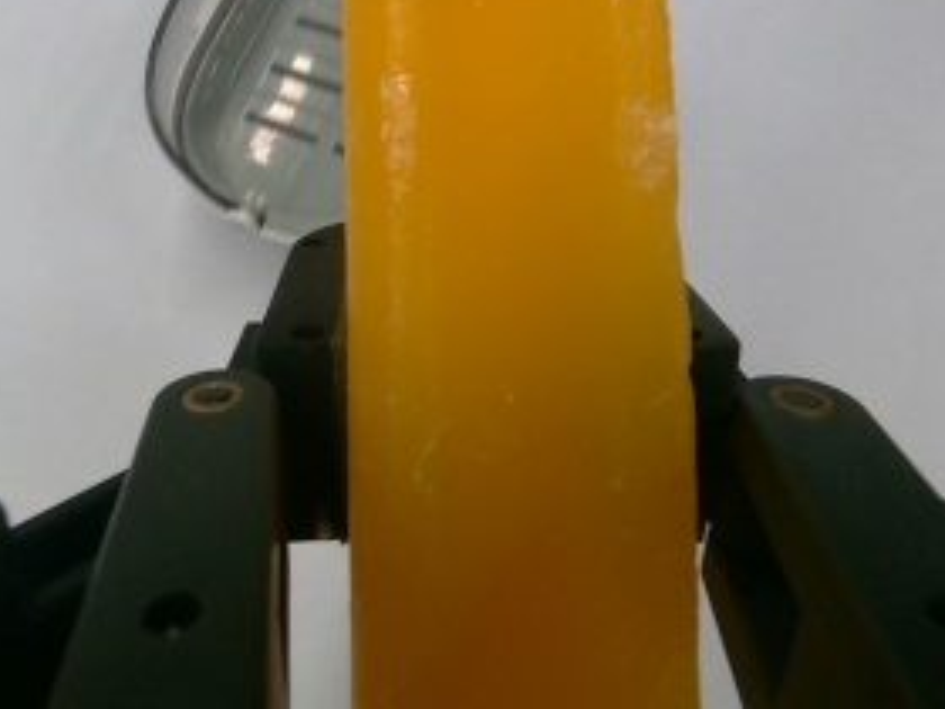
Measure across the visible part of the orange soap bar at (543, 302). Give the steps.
Physical span ≈ 3.4 cm
Endpoints: (350, 305), (684, 301)
Span in the image = √((684 - 350)² + (305 - 301)²) = 334 px
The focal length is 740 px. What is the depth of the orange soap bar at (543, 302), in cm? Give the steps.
Distance from the camera = focal length × physical span / span in the image = 740 × 3.4 / 334 = 7.5 cm
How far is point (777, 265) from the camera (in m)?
0.235
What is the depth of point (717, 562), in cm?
8.0
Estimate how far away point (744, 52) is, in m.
0.243
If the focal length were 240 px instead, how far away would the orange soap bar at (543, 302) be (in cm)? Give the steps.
Distance from the camera = focal length × physical span / span in the image = 240 × 3.4 / 334 = 2.4 cm
